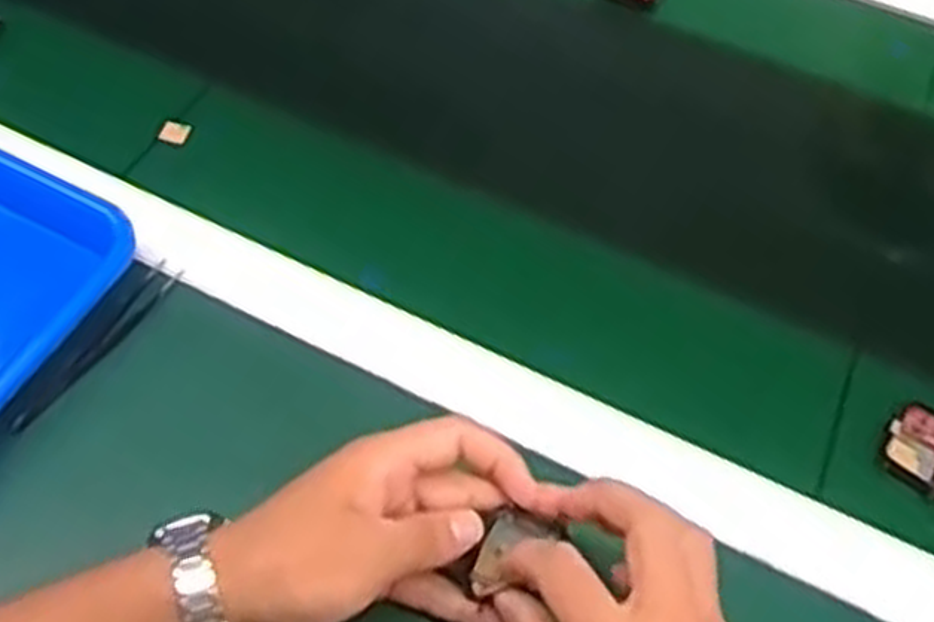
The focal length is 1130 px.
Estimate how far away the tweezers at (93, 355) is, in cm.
58.1
